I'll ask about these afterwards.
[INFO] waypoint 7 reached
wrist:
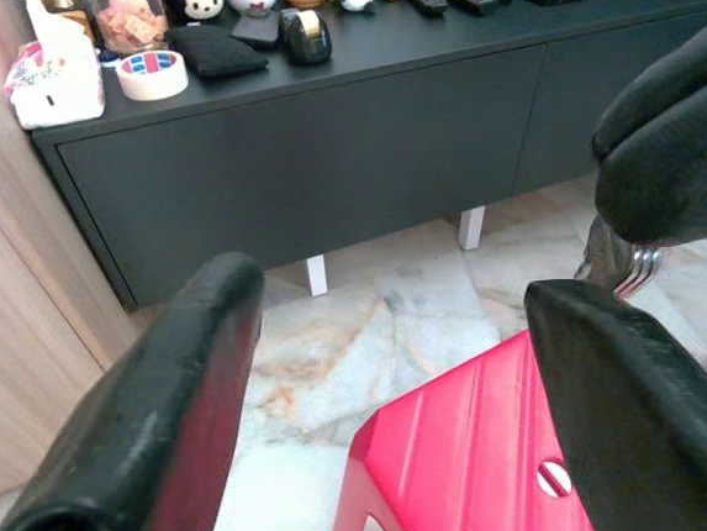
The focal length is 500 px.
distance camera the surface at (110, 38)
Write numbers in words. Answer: Seventy-seven centimetres
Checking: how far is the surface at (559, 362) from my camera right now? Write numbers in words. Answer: Nine centimetres
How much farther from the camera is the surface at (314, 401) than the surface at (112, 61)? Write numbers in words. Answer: Twenty-one centimetres
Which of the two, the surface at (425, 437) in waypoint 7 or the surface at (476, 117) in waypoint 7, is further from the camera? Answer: The surface at (476, 117) in waypoint 7
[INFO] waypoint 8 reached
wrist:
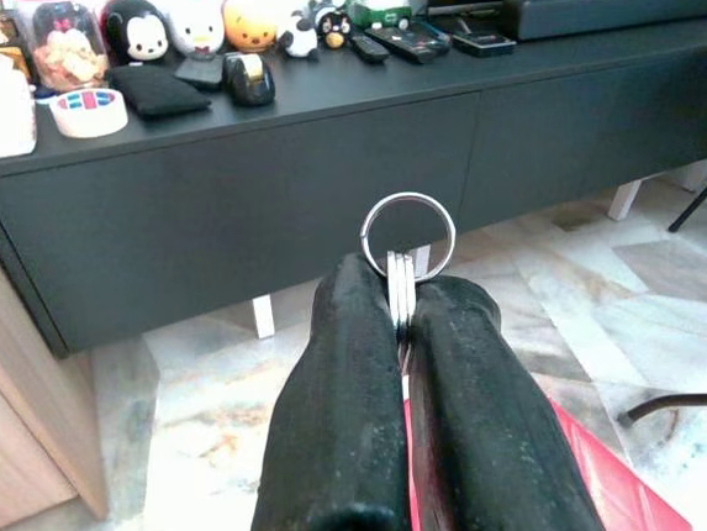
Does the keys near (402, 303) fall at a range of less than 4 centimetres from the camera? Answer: Nope
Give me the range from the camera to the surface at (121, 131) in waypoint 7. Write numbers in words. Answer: Sixty-five centimetres
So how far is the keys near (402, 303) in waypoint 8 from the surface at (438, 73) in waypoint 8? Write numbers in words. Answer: Eighty-eight centimetres
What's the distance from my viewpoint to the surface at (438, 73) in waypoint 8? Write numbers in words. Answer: Eighty-eight centimetres
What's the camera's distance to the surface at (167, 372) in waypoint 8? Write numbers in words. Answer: One hundred six centimetres
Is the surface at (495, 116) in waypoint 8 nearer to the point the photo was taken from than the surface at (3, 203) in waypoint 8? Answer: Nope
